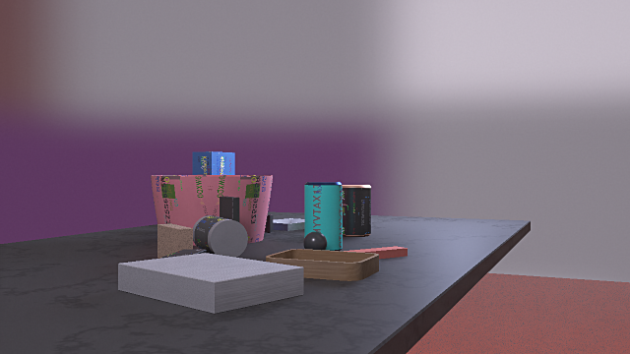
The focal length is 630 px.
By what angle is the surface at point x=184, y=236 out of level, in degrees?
90
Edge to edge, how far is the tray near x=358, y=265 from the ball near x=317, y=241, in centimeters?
9
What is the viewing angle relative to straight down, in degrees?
89
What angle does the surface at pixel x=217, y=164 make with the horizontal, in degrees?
90
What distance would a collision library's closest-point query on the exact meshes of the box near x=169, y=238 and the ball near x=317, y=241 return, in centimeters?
19
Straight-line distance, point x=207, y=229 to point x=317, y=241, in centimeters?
18
